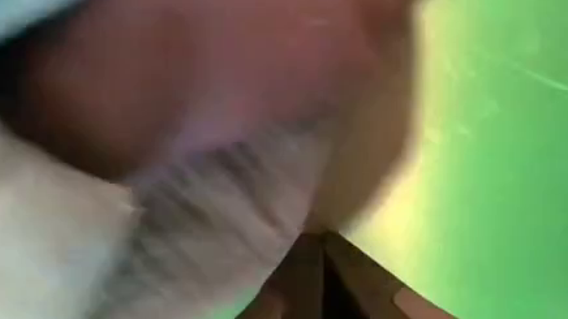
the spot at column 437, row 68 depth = 12.7 cm
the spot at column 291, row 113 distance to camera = 11.4 cm
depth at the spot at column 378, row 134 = 11.7 cm
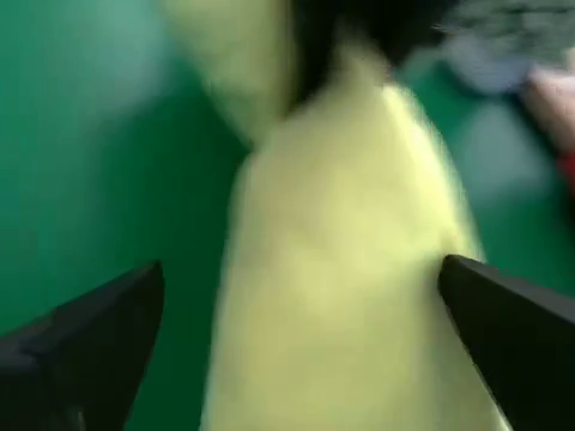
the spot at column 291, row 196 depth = 9.8 cm
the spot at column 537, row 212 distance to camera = 37.3 cm
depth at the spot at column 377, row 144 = 10.1 cm
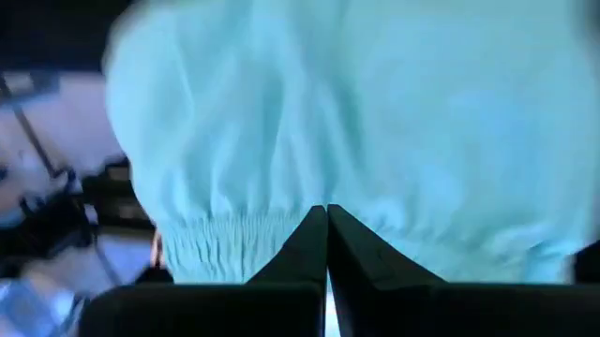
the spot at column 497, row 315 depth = 3.5 cm
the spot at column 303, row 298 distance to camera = 3.4 cm
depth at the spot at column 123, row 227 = 46.0 cm
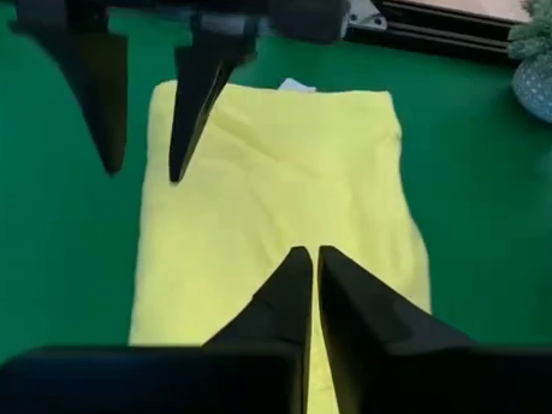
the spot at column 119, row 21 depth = 39.4 cm
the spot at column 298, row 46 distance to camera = 42.7 cm
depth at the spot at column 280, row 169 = 31.7 cm
